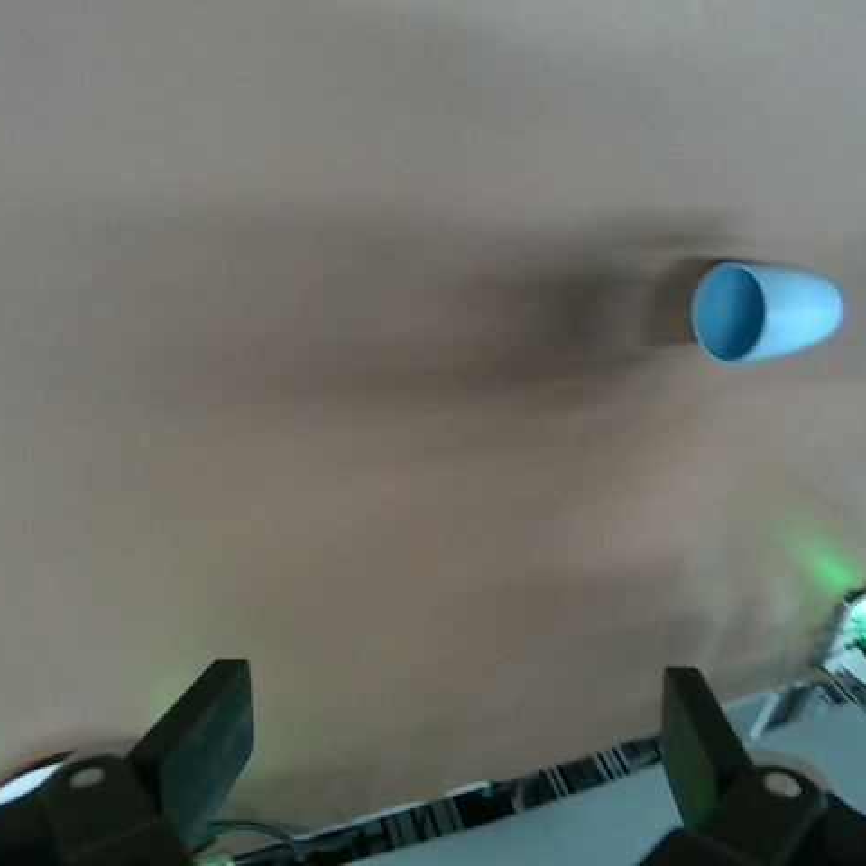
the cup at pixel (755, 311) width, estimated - 2.7 in
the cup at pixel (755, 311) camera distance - 21.8 in
